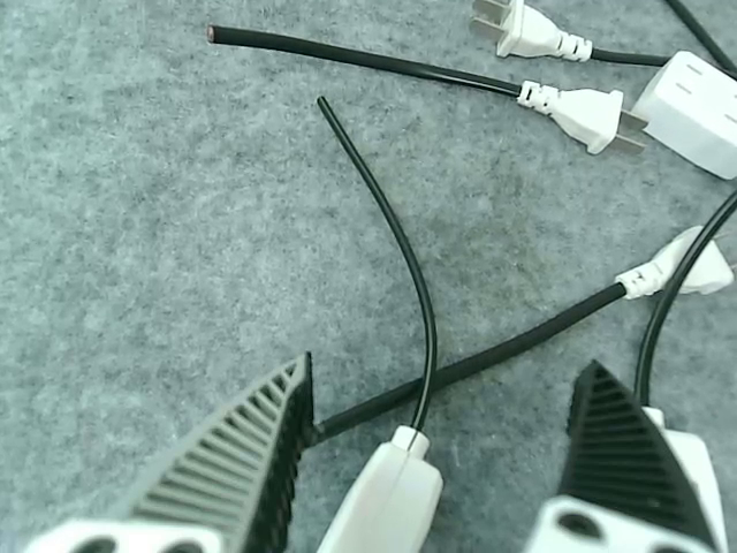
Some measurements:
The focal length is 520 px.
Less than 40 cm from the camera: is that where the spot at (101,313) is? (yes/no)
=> yes
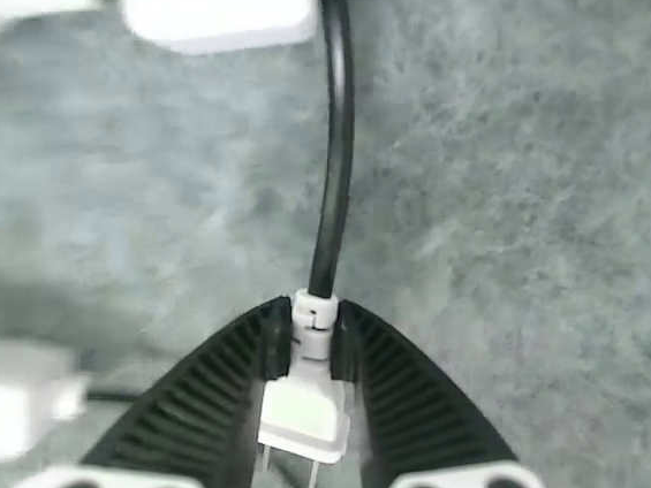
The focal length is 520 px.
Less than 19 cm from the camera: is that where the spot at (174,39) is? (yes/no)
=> yes
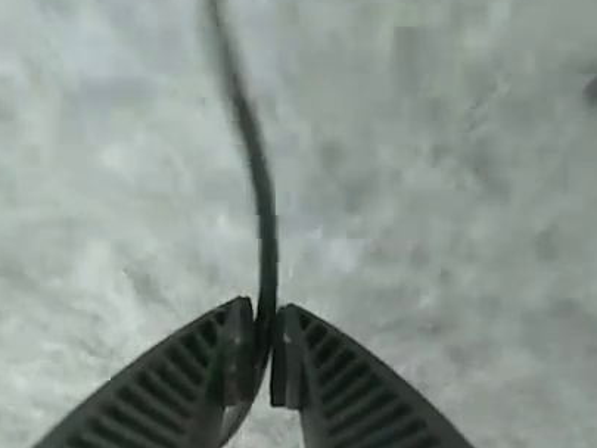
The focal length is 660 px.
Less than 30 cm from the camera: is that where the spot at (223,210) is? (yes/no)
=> yes
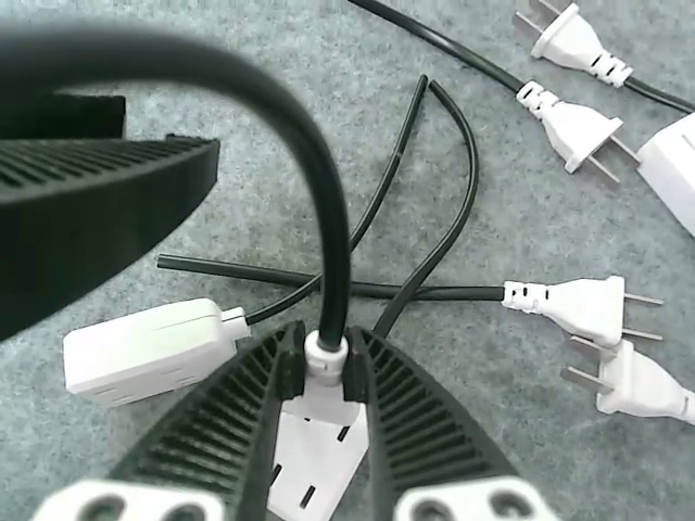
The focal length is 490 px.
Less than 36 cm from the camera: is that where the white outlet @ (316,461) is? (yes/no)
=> yes
